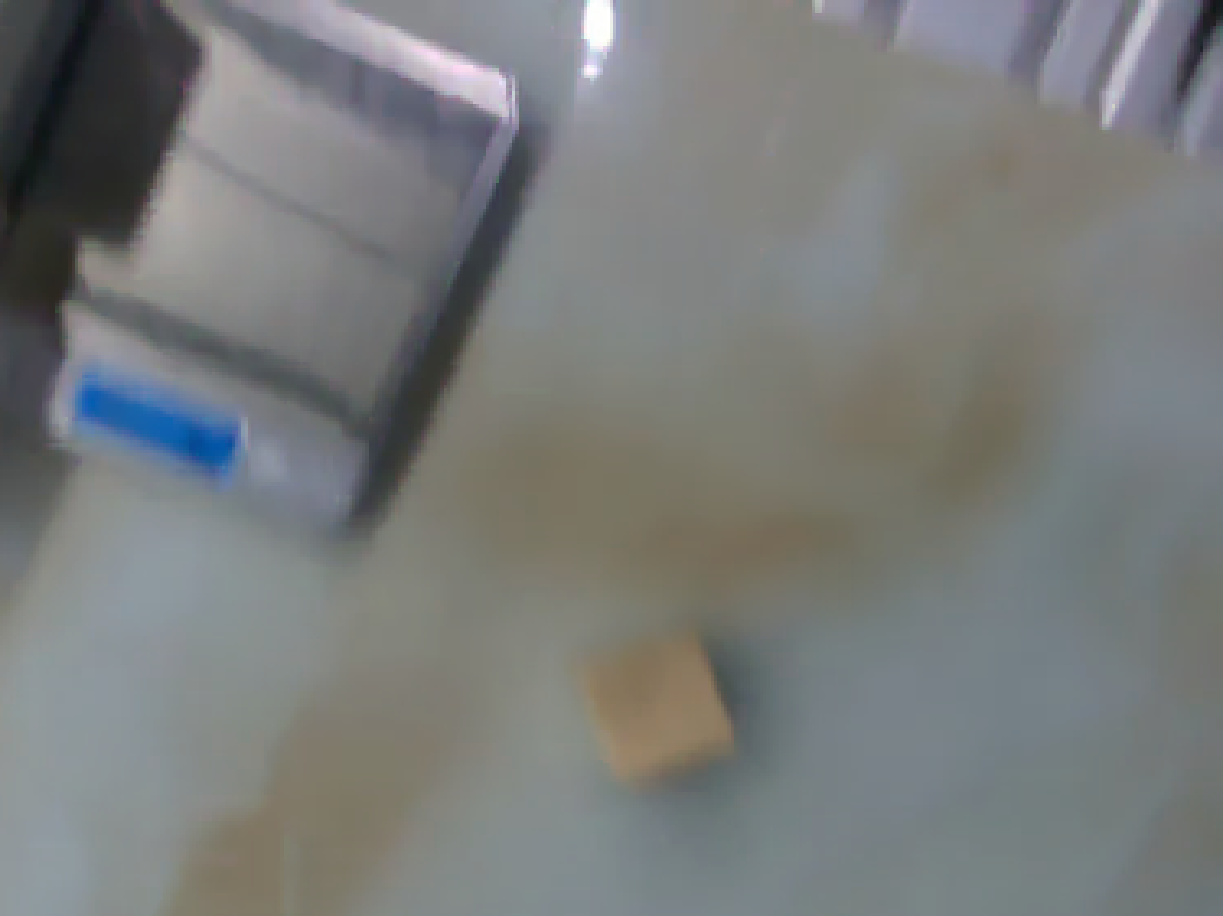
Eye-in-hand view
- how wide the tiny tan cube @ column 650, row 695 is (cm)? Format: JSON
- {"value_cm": 3.0}
